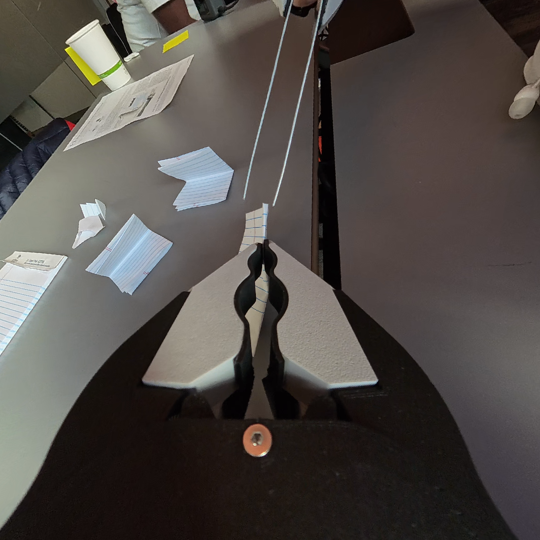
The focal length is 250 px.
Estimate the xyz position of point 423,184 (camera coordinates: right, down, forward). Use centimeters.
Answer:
(11.3, -6.3, 18.5)

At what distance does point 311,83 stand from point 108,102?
550mm

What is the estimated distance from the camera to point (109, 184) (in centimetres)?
36.7

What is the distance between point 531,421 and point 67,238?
1.506 ft

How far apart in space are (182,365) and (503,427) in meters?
0.140

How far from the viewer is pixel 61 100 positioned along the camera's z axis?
1990 millimetres

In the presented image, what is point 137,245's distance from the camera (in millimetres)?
263

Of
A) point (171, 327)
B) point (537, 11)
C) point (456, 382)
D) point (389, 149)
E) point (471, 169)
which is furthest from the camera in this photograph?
point (537, 11)

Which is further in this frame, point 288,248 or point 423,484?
point 288,248

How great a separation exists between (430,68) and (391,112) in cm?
6.7

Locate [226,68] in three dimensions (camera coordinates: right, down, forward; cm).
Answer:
(-7.6, -35.4, 42.9)

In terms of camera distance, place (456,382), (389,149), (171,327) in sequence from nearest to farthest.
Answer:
(171,327)
(456,382)
(389,149)

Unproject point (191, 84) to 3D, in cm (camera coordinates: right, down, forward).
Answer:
(-14.5, -34.3, 45.1)

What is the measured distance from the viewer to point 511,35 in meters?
1.609

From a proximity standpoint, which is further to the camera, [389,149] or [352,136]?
[352,136]

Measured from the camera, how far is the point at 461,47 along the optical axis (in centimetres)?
24.5

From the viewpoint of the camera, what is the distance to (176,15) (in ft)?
2.619

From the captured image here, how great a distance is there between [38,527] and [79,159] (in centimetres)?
59.1

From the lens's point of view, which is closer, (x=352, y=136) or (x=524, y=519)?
(x=524, y=519)

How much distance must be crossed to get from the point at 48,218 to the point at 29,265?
104 millimetres

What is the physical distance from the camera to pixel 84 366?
0.687 ft

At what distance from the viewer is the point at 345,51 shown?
31.9 centimetres

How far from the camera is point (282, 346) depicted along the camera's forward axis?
7.5 cm
